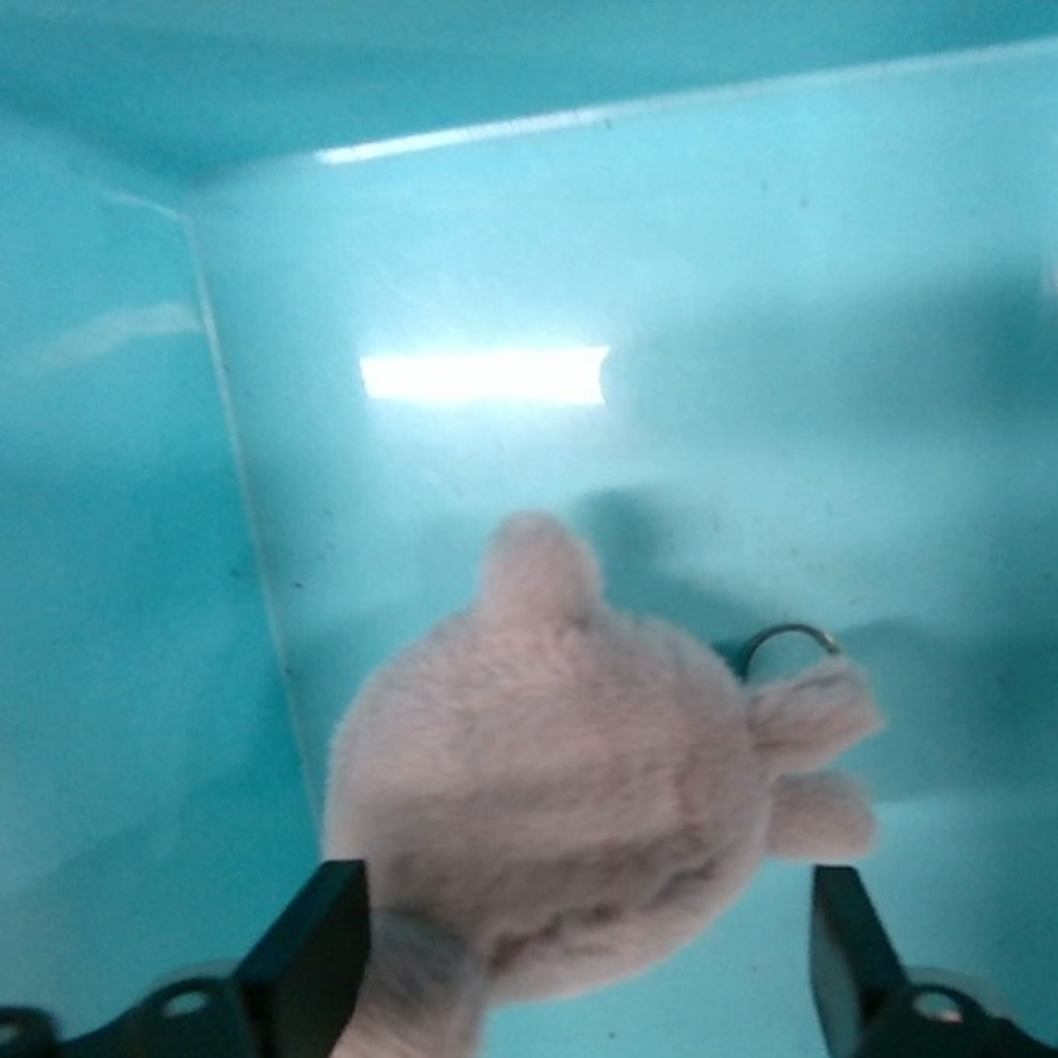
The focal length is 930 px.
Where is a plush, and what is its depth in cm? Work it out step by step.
Location: (556, 789)
Opposite edges: (423, 637), (632, 972)
Size in pixels = sqrt((632 - 423)**2 + (972 - 637)**2) = 395 px
Real size ~ 6.8 cm
Depth = focal length * real size / size in pixels = 930 * 6.8 / 395 = 16.0 cm
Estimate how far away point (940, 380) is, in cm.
20.4
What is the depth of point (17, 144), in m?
0.165
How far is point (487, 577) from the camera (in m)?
0.162
